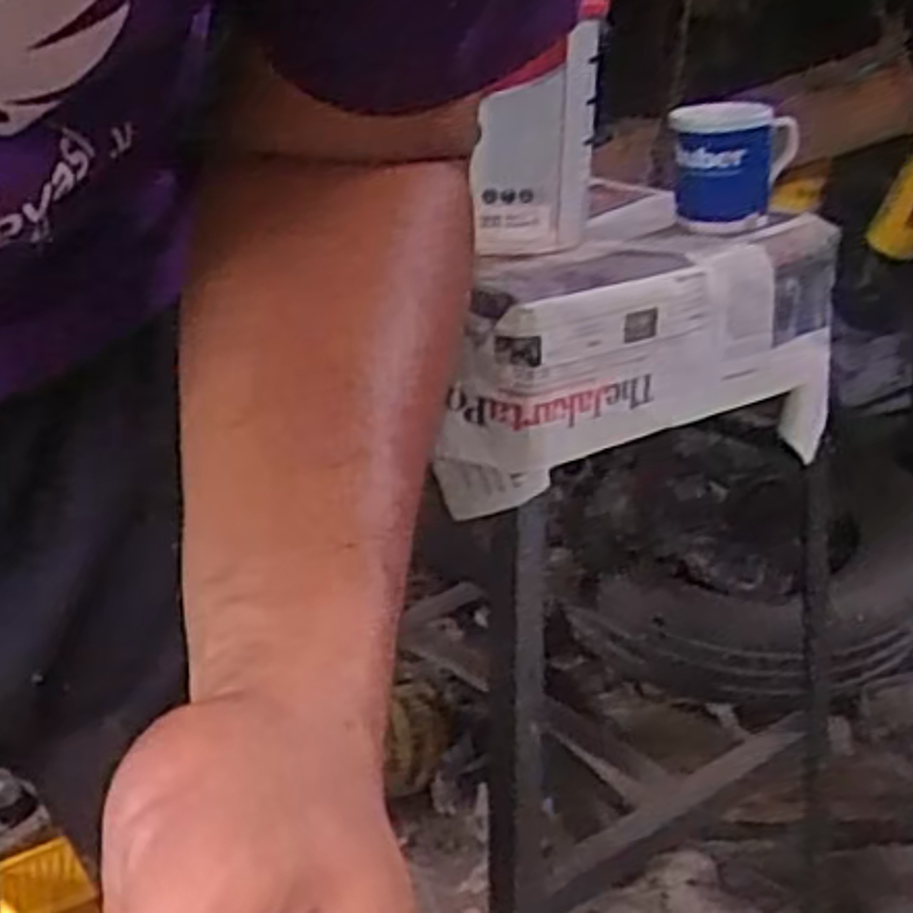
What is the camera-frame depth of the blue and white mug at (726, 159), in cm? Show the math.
Opposite edges: (733, 100), (733, 234)
Actual size parallel to the image plane ≈ 10.1 cm
Apparent size = 234 − 100 = 134 px
Focal length ≈ 1220 px
Depth = focal length × actual size ÷ apparent size = 1220 × 10.1 ÷ 134 = 92.0 cm
